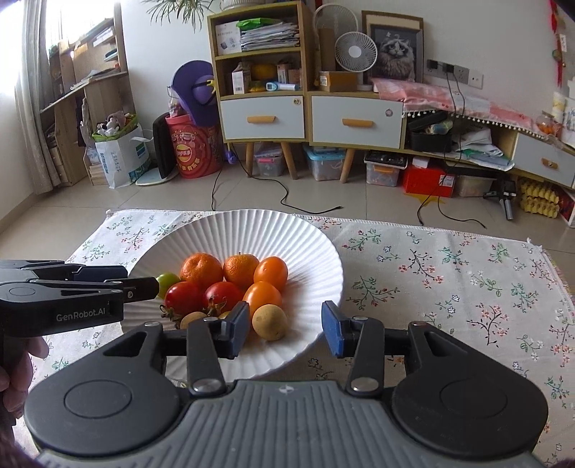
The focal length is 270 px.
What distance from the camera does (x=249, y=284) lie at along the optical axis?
0.240m

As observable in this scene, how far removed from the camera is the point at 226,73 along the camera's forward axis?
96.8cm

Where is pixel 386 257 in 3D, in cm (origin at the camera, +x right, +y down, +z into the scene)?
(11.7, 1.5, 29.4)

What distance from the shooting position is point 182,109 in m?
1.155

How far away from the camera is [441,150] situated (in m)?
0.888

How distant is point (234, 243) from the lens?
29.6 centimetres

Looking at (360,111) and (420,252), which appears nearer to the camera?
(420,252)

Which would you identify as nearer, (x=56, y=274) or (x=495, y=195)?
(x=56, y=274)

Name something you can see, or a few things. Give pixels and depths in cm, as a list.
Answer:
- floral tablecloth [449, 273]: 26.4 cm
- small tan fruit [269, 321]: 17.9 cm
- white ribbed plate [258, 226]: 29.9 cm

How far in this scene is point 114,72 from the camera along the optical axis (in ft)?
3.750

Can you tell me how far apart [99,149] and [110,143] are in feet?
0.369

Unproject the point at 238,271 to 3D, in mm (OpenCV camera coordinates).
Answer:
(-42, 25, 241)

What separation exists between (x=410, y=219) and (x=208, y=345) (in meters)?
0.977

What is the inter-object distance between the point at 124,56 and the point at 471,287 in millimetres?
1964

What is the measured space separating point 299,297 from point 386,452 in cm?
19.1

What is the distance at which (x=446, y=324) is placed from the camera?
0.215 m

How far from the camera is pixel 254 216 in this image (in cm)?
30.4

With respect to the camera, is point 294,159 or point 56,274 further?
point 294,159
